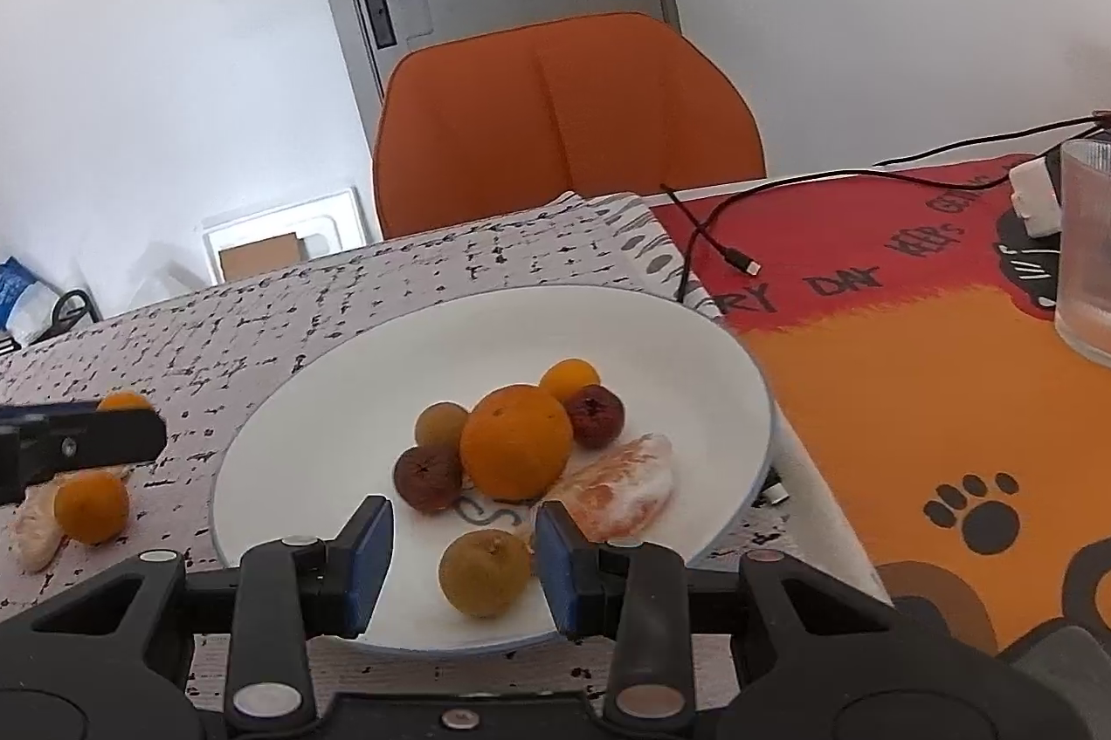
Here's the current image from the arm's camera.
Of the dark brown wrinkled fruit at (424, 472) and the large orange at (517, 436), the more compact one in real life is the dark brown wrinkled fruit.
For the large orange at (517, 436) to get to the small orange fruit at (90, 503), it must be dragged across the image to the left.
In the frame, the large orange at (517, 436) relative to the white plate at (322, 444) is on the right.
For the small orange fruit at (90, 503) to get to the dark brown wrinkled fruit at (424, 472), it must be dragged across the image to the right.
